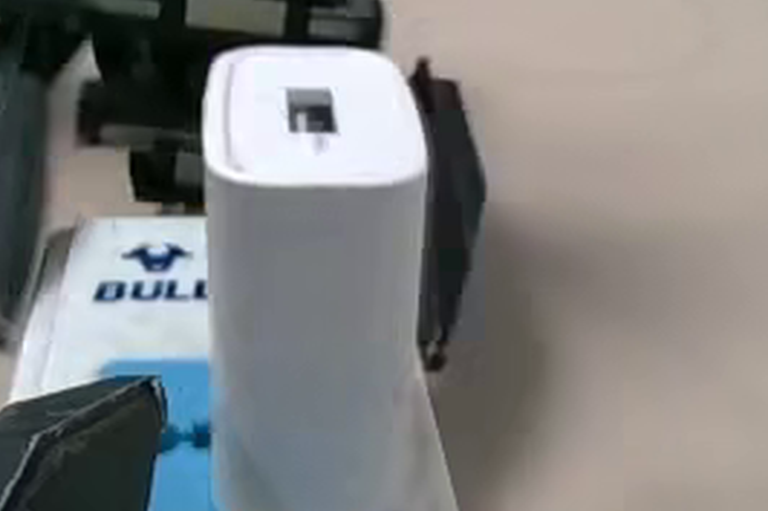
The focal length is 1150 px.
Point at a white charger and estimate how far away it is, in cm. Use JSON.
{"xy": [313, 137], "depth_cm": 12.9}
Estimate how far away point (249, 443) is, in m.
0.137
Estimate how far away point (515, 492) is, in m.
0.195
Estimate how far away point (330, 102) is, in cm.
13.7
